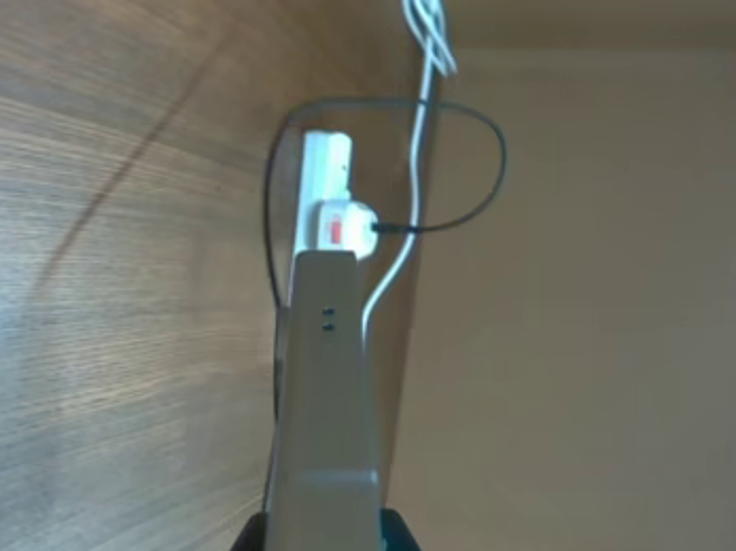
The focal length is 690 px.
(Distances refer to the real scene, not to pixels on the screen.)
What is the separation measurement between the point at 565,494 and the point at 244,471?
53.5 centimetres

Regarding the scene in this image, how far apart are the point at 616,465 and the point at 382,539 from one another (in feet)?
2.978

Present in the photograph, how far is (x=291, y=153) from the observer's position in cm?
55.3

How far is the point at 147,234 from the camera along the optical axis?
0.388 meters

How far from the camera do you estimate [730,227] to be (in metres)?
0.853

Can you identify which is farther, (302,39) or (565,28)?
(565,28)

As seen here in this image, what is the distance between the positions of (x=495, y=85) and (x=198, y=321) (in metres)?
0.618

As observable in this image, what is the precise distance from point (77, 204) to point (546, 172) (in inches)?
27.36

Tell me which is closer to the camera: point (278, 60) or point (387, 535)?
point (387, 535)

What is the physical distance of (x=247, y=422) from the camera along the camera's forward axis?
0.537 m

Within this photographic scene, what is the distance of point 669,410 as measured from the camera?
2.879 feet

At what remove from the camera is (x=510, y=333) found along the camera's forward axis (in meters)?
0.933

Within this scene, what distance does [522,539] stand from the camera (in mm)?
935

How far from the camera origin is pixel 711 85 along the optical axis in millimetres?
851

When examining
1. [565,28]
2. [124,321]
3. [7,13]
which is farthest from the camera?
[565,28]

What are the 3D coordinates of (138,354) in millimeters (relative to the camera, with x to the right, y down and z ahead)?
(-135, 47, 394)

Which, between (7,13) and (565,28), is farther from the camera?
(565,28)

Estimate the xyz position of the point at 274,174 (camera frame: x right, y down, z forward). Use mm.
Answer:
(-73, -77, 529)

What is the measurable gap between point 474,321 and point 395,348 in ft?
0.386

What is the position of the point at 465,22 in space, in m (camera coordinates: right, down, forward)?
(0.117, -0.308, 0.860)

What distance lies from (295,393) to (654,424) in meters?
0.886

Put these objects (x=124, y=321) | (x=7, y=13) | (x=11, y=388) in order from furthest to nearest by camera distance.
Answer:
(x=124, y=321) > (x=11, y=388) > (x=7, y=13)

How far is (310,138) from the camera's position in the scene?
574 millimetres
